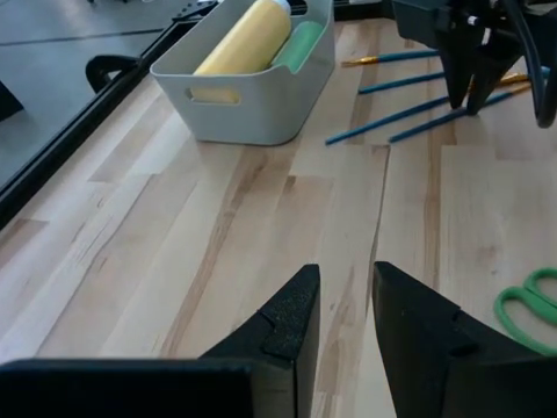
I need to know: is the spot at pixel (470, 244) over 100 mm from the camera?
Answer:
yes
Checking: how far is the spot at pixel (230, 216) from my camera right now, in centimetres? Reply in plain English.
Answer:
Along the camera's viewing axis, the spot at pixel (230, 216) is 32.6 cm out.
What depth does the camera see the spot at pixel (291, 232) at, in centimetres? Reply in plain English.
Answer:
From the lens, the spot at pixel (291, 232) is about 29.7 cm away.
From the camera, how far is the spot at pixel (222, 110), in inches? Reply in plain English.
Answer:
In camera coordinates, the spot at pixel (222, 110) has a depth of 14.1 in.
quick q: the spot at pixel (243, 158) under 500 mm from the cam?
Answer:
yes
